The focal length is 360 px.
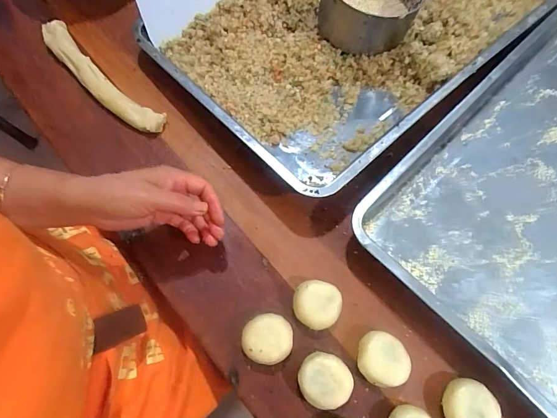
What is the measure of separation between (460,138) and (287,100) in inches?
9.68

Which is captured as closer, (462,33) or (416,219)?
(416,219)

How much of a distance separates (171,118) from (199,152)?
6.5 cm

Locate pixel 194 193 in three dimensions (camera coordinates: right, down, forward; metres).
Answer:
(-0.093, -0.017, 0.392)

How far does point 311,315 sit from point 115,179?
24.8 cm

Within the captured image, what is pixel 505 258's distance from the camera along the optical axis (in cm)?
43.6

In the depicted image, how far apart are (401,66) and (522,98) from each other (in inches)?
7.34

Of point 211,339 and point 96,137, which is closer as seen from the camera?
point 211,339

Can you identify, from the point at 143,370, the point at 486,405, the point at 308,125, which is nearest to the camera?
the point at 486,405

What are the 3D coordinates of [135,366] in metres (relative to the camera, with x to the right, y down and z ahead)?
(-0.168, 0.184, 0.418)

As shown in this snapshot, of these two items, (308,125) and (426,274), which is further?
(308,125)

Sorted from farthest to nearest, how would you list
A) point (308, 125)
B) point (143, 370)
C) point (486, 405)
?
point (308, 125) > point (143, 370) > point (486, 405)

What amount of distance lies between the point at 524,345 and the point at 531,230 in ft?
0.462

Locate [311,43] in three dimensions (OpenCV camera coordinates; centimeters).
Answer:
(4.9, -24.6, 53.0)

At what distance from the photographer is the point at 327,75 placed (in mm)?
522

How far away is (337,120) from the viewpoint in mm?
501

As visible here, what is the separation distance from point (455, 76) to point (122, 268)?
19.99 inches

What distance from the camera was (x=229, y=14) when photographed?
55.3 cm

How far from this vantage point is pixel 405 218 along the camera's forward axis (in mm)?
452

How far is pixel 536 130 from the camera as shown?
0.502m

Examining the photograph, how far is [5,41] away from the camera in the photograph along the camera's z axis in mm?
544

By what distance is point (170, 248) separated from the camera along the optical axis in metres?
0.436

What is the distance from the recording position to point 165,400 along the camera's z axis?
419mm
